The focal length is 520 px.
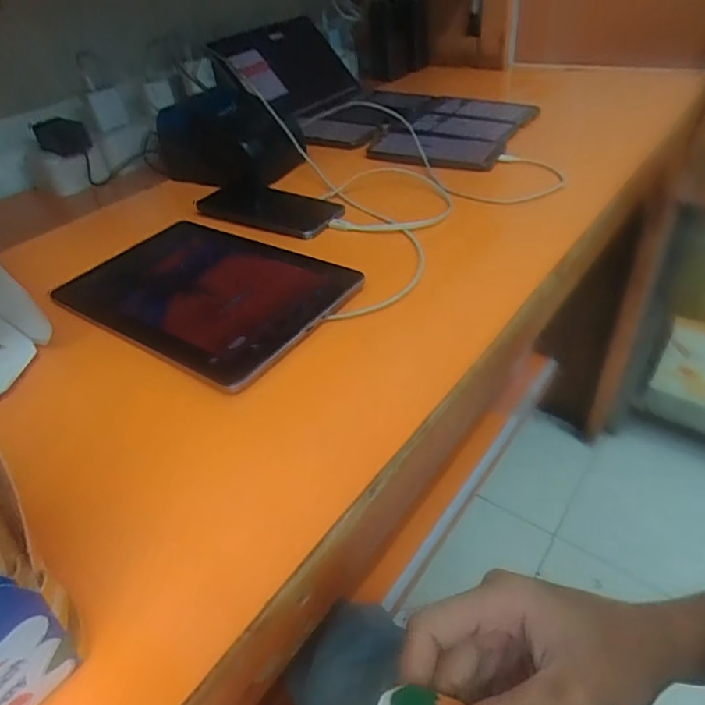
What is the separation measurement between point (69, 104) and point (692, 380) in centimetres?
122.2

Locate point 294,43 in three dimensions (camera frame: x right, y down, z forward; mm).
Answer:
(-98, -519, 871)

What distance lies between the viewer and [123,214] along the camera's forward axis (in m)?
0.650

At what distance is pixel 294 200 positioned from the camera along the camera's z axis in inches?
23.54

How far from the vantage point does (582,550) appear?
3.608ft

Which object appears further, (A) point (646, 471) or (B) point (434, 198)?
(A) point (646, 471)

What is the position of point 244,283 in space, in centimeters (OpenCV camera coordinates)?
(-9.3, -6.0, 44.8)

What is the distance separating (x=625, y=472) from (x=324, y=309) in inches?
40.22

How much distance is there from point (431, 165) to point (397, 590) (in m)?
0.681

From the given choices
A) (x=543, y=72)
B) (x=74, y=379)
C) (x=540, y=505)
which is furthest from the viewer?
(x=540, y=505)

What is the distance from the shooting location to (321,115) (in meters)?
0.763

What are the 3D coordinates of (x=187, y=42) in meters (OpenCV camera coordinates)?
(-0.229, -0.431, 0.721)

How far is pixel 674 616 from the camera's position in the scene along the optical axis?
0.244 meters

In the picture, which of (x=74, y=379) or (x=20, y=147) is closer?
(x=74, y=379)

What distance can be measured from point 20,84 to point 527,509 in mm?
1162

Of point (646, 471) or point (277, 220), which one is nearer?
point (277, 220)

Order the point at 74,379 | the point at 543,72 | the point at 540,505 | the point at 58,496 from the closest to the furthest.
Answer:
the point at 58,496 < the point at 74,379 < the point at 543,72 < the point at 540,505

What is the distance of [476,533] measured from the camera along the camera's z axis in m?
1.129

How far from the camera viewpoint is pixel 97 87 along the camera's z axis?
692 millimetres

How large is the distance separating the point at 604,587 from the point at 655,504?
21.9 cm

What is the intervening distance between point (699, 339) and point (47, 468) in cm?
117.2

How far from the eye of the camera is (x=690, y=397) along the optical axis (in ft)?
3.598

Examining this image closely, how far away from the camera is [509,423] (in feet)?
3.928
